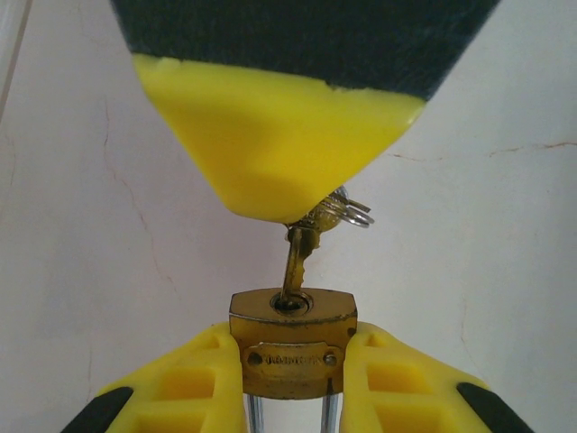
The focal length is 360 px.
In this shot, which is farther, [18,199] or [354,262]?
[18,199]

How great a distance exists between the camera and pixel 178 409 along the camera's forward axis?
0.059m

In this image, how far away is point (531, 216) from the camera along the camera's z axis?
6.67 inches

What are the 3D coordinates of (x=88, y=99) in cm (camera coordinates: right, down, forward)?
(-20.7, -12.0, 36.4)

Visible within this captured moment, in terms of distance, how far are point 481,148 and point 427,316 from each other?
0.303 ft

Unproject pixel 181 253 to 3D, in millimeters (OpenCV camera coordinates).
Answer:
(-82, 28, 272)

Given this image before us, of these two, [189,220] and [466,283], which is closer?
[466,283]

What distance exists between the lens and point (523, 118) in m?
0.177

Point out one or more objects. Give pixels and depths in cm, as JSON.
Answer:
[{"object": "small brass padlock", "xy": [293, 346], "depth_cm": 7.9}, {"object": "slim metal key", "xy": [297, 262], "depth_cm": 8.1}]

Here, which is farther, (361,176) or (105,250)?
(105,250)

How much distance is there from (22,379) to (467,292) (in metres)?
0.406

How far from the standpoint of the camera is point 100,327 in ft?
0.993

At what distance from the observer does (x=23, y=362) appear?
1.143 ft

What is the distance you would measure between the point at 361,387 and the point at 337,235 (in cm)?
15.3

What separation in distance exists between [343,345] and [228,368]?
0.027 m

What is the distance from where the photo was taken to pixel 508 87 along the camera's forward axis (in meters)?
0.183

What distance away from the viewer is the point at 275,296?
0.088m

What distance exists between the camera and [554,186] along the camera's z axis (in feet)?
0.547
